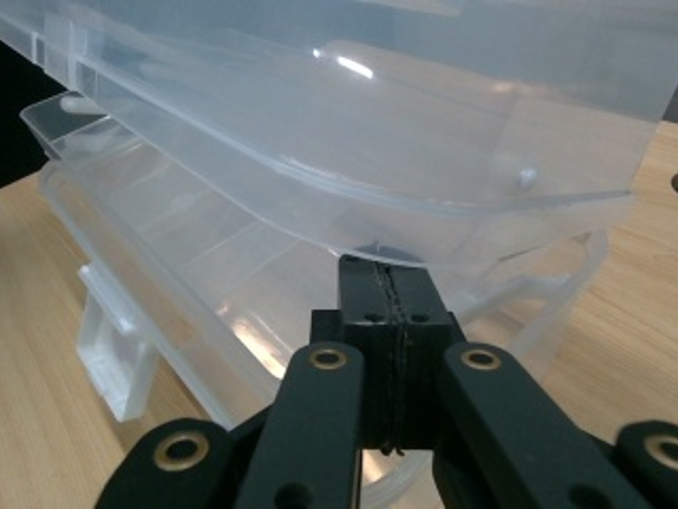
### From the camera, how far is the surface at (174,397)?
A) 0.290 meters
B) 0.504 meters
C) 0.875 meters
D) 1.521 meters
A) 0.290 meters

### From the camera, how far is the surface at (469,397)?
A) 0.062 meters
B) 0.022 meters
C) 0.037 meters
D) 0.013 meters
A) 0.062 meters

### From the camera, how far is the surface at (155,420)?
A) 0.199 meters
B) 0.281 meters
B) 0.281 meters

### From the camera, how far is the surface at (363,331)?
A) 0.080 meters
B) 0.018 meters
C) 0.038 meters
A) 0.080 meters

